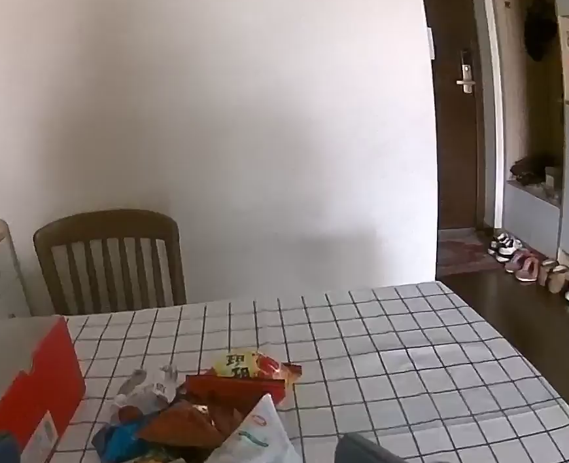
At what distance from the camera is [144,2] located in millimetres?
1143

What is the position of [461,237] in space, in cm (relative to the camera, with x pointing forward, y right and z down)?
(298.4, 113.5, 0.0)

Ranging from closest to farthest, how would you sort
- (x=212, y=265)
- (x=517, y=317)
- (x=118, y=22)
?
1. (x=118, y=22)
2. (x=212, y=265)
3. (x=517, y=317)

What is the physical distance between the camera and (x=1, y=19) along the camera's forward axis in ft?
3.55

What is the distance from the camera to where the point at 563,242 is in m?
2.35

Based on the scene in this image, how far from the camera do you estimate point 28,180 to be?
1224mm

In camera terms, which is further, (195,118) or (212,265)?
(212,265)

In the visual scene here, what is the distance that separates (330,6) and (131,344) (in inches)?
40.08

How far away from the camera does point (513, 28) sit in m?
2.62

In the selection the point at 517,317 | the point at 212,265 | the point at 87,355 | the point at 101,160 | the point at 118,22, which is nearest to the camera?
the point at 87,355

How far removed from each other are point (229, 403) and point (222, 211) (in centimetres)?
91.8

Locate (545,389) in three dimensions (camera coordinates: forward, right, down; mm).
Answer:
(491, 314, 162)

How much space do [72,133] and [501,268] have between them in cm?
235.6

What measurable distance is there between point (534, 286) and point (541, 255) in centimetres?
25.7

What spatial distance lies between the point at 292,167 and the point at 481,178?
217.8 centimetres

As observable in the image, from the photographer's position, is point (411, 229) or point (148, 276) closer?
point (148, 276)

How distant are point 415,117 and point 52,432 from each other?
1215mm

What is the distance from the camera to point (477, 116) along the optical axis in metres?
2.95

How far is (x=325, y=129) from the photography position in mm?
1311

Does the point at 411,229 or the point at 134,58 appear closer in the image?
the point at 134,58

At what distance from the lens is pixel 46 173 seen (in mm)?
1229

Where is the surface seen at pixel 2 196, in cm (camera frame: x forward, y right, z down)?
(122.3, -78.6, -12.6)

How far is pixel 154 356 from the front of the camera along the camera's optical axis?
23.69 inches
